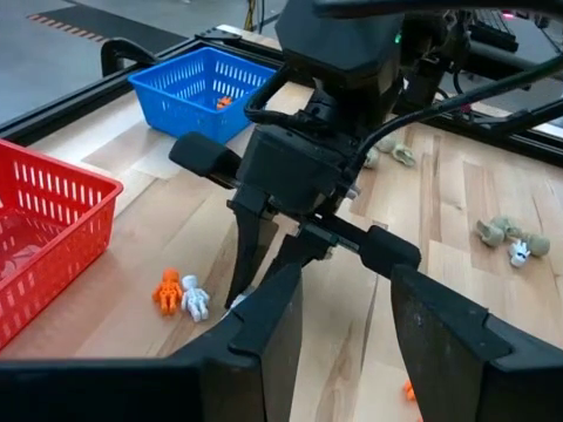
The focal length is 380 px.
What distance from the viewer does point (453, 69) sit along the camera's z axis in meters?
0.54

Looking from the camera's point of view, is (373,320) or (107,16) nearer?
(373,320)

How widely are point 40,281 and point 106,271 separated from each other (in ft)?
0.17

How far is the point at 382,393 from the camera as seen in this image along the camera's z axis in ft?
0.82

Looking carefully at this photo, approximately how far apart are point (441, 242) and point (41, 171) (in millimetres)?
356

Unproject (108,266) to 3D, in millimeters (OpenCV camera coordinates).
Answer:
(-130, 42, 297)

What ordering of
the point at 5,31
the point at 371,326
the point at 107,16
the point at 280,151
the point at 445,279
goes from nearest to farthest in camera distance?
the point at 280,151 → the point at 371,326 → the point at 445,279 → the point at 5,31 → the point at 107,16

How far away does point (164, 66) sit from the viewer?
0.46 metres

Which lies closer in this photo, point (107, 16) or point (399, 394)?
point (399, 394)

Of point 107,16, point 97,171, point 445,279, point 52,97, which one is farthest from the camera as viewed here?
point 107,16

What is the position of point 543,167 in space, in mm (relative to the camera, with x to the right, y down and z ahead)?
(398, -67, 542)

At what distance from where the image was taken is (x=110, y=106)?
0.47m

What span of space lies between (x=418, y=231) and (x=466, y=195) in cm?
11.6

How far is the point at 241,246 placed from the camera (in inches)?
10.54

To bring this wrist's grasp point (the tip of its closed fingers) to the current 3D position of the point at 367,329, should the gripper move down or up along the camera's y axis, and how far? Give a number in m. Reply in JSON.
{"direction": "down", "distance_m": 0.071}

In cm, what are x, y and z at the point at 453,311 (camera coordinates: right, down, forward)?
(3.4, 2.0, 7.3)

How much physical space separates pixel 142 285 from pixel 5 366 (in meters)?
0.27

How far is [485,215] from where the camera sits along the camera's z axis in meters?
0.42

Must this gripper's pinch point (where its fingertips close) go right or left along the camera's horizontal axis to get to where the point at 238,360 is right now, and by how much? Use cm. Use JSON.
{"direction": "left", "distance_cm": 2.6}

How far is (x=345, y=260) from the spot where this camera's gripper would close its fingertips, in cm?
23.3

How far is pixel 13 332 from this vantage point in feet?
0.79

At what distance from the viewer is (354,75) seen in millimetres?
182

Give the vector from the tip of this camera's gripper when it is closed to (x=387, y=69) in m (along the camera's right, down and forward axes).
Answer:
(0.037, -0.096, 0.091)

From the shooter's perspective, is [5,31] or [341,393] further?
[5,31]

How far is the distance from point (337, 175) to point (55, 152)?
1.042 ft

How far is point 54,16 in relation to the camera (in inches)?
114.38

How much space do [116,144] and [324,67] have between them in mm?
303
